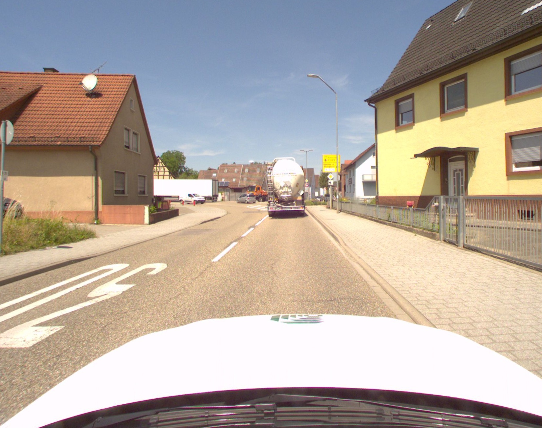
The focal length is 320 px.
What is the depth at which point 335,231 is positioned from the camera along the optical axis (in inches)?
465

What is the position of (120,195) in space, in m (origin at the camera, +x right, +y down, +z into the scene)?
(-8.59, -1.09, 18.91)

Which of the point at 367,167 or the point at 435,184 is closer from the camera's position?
the point at 435,184

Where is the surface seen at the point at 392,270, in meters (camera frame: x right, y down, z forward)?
(2.30, 1.05, 5.97)

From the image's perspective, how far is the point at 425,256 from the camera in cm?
683

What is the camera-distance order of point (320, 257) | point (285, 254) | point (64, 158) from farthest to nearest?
1. point (64, 158)
2. point (285, 254)
3. point (320, 257)

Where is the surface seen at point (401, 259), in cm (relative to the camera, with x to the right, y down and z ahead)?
(281, 96, 673)

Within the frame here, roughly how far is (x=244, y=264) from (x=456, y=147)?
37.0 feet

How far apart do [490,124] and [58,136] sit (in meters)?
19.9

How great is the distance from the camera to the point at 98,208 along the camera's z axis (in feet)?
55.4

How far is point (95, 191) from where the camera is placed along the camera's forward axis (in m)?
16.8

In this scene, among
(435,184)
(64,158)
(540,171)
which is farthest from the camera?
(64,158)

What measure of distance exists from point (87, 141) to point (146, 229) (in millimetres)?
5600

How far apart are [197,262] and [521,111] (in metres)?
12.2

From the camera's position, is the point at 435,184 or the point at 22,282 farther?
the point at 435,184

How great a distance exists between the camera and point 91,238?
39.0ft

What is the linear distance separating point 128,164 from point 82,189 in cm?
393

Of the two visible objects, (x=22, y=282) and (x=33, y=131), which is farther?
(x=33, y=131)

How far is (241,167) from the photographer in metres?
74.0

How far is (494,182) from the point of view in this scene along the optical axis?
11.9 meters

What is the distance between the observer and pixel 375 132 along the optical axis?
59.5ft

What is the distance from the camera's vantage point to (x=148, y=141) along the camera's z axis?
77.4 feet

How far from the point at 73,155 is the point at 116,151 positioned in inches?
92.6
